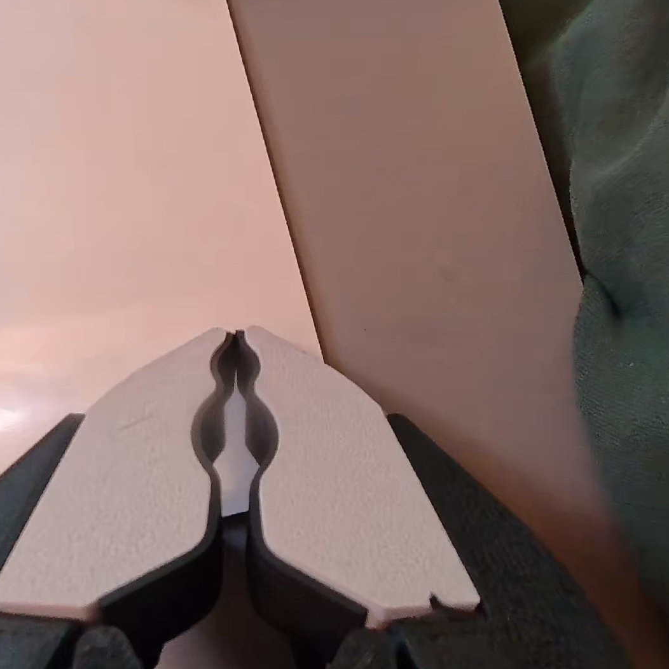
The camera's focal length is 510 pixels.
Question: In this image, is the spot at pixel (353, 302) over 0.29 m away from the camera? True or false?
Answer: false

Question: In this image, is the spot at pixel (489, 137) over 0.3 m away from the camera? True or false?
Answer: false

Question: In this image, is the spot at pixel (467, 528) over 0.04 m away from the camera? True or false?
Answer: true

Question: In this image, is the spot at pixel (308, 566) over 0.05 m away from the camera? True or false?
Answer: true

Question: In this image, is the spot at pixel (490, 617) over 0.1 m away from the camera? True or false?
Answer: false

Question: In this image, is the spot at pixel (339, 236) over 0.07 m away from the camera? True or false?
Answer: true

